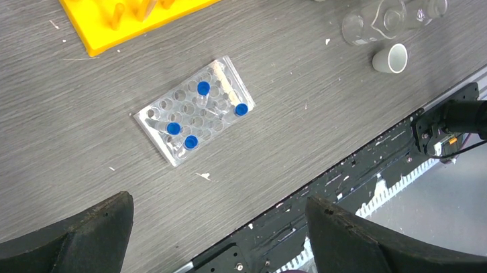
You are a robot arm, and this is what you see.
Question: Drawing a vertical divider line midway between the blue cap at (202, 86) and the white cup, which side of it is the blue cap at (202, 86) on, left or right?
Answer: Left.

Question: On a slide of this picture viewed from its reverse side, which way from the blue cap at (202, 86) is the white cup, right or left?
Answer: Left.

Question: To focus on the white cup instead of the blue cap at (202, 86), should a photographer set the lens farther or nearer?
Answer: Farther.

